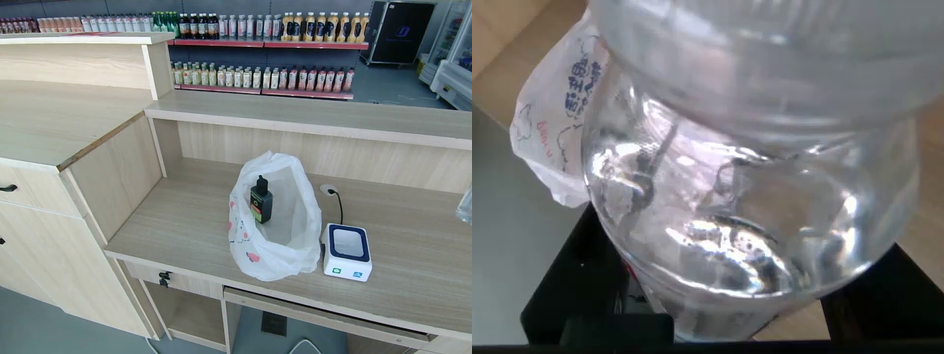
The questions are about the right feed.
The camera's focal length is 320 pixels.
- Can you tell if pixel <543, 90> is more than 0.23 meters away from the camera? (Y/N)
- Y.
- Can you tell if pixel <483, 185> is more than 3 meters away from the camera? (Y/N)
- N.
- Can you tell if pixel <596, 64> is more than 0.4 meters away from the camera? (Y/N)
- Y.
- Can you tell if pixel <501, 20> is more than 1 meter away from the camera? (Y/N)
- N.
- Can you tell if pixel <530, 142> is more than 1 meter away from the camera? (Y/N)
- N.
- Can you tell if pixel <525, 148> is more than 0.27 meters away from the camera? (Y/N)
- Y.
